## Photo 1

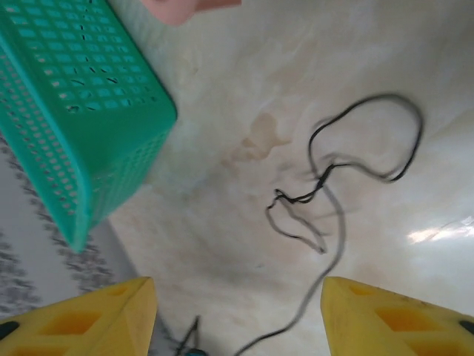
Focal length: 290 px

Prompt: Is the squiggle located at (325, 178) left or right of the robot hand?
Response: Right.

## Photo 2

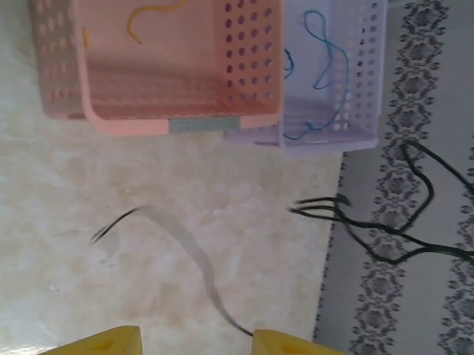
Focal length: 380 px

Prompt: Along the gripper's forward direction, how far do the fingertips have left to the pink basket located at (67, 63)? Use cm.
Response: About 18.3cm.

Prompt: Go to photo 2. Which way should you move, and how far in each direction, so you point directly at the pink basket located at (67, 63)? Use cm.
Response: Left 8.2cm, up 5.1cm.

